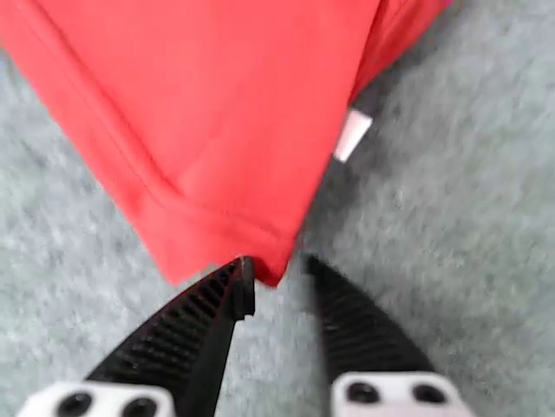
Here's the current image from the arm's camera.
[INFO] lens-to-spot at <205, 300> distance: 10.7 cm
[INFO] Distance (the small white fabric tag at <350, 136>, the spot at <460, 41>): 6.4 cm
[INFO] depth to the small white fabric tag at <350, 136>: 11.8 cm
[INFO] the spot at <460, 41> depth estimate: 14.3 cm
